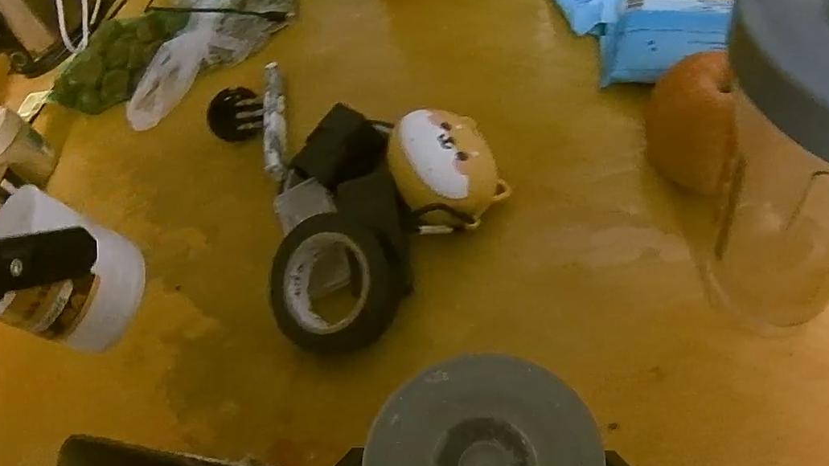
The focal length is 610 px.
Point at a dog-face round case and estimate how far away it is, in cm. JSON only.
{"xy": [441, 159], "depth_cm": 29.8}
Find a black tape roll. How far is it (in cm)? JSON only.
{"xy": [333, 284], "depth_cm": 32.4}
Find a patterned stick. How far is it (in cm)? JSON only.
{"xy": [274, 115], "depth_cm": 37.0}
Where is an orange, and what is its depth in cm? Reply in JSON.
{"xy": [695, 123], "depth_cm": 27.1}
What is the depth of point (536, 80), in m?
0.368
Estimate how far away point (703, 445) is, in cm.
26.6
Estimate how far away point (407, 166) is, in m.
0.303
